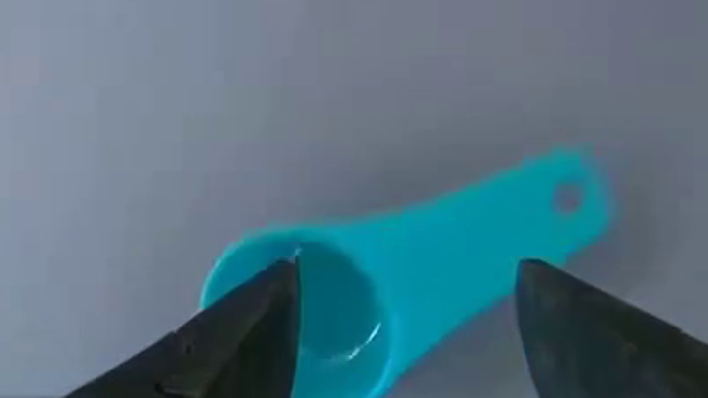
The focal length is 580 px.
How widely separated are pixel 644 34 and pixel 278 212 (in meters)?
0.137

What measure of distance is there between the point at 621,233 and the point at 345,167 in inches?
3.75

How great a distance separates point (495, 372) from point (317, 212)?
85 mm

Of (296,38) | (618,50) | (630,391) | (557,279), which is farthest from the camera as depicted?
(296,38)

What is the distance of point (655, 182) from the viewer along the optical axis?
0.603 feet

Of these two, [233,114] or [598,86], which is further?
[233,114]

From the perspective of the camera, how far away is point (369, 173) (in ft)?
0.673

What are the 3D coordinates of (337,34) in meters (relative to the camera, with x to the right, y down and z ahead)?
(-0.006, -0.058, 0.200)

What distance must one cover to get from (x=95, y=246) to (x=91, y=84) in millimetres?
65

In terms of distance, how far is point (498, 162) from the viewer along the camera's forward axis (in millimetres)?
194

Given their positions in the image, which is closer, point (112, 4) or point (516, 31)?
point (516, 31)

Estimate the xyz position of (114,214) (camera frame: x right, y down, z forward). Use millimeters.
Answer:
(-96, 6, 232)

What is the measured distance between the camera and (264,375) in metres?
0.080

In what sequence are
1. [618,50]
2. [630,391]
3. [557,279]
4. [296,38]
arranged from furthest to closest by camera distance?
1. [296,38]
2. [618,50]
3. [557,279]
4. [630,391]

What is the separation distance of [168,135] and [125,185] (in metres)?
0.028

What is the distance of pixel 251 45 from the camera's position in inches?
8.21

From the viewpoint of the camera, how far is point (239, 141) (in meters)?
0.215

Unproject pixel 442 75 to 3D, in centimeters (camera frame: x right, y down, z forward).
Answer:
(3.0, -4.2, 19.4)

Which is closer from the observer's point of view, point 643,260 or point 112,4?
point 643,260

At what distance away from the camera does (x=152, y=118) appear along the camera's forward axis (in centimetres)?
22.2

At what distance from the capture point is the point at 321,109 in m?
0.206

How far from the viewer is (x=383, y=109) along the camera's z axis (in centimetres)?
20.0

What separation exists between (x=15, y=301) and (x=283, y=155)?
14.0cm
